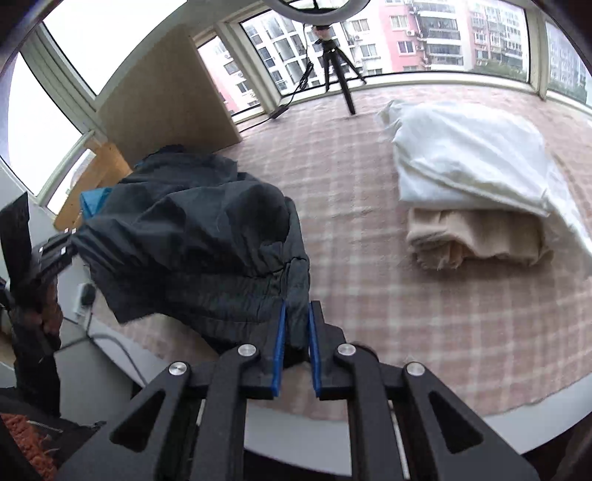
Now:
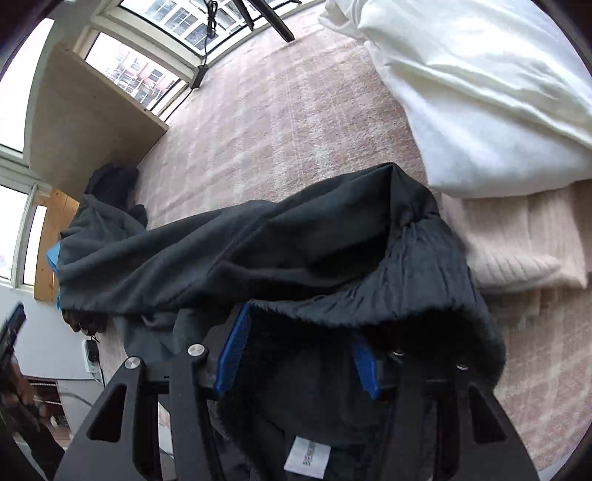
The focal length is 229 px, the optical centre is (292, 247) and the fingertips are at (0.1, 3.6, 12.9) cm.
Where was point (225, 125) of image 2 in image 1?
[298, 157]
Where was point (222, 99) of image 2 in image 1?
[297, 139]
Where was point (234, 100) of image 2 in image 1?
[306, 143]
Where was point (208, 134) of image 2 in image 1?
[284, 158]
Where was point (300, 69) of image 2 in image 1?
[355, 138]
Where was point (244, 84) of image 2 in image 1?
[314, 134]
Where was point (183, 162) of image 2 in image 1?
[258, 170]
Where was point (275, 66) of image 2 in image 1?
[339, 129]
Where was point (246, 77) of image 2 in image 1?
[316, 129]
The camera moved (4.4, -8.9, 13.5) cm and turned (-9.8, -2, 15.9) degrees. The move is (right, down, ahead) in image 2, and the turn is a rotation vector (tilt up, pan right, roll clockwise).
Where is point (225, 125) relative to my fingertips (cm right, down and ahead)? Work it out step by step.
Same point in image 1: (298, 157)
Lens distortion: too large to triangulate
Depth by eye ≈ 19.6 cm
Right of the camera ≈ -6.7 cm
Down from the camera ≈ -12.0 cm
From the fingertips = (right, down, depth) − fingertips = (-6.7, -12.0, 19.6) − (0.1, 3.6, 12.9) = (-6.8, -15.6, 6.7) cm
Would the fingertips close on that exact spot? no
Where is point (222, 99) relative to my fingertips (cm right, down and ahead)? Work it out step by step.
Same point in image 1: (297, 139)
Lens distortion: too large to triangulate
Depth by eye ≈ 21.9 cm
Right of the camera ≈ -8.2 cm
Down from the camera ≈ -17.4 cm
From the fingertips = (right, down, depth) − fingertips = (-8.2, -17.4, 21.9) − (0.1, 3.6, 12.9) = (-8.3, -21.0, 9.0) cm
Would the fingertips close on that exact spot? no
